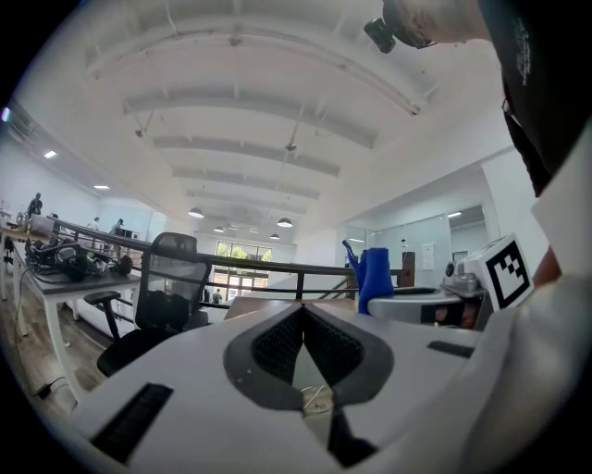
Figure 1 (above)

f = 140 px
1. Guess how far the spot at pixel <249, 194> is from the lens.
About 5.14 m.
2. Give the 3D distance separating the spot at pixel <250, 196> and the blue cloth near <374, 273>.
I get 5.69 m.
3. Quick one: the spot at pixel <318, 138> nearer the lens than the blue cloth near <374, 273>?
no
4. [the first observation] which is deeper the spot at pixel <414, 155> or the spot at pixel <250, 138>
The spot at pixel <250, 138> is more distant.
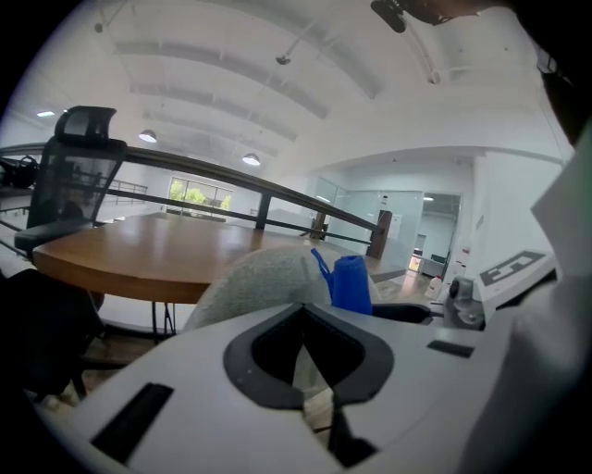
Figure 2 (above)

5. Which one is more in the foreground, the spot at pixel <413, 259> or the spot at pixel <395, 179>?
The closer one is the spot at pixel <395, 179>.
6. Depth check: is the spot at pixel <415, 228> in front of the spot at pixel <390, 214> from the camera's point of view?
no
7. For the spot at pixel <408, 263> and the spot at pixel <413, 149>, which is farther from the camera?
The spot at pixel <408, 263> sits farther back.
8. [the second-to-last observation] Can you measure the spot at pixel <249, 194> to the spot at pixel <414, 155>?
Around 5.12 m, point to point.
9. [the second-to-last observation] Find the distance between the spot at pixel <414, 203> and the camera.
It's about 3.16 m away.
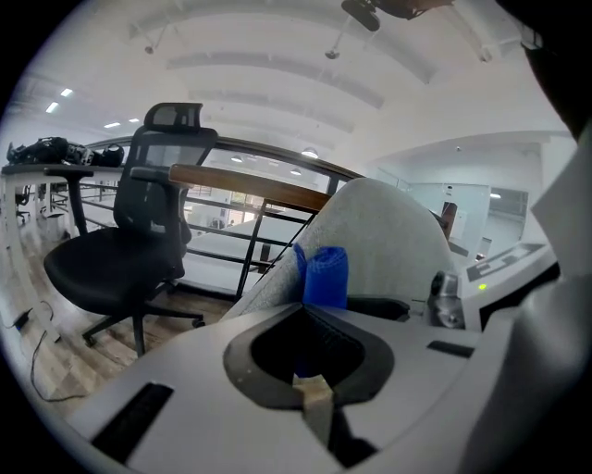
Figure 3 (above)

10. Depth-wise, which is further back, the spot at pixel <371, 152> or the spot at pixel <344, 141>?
The spot at pixel <344, 141> lies farther out.
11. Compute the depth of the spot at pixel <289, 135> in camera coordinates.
Roughly 4.53 m.
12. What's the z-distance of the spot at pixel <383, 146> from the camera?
It's about 2.36 m away.
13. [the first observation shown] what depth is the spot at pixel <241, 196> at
Somewhere near 5.28 m.
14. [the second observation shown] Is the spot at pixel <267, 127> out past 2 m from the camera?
yes
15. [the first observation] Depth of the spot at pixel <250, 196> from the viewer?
Around 5.24 m.
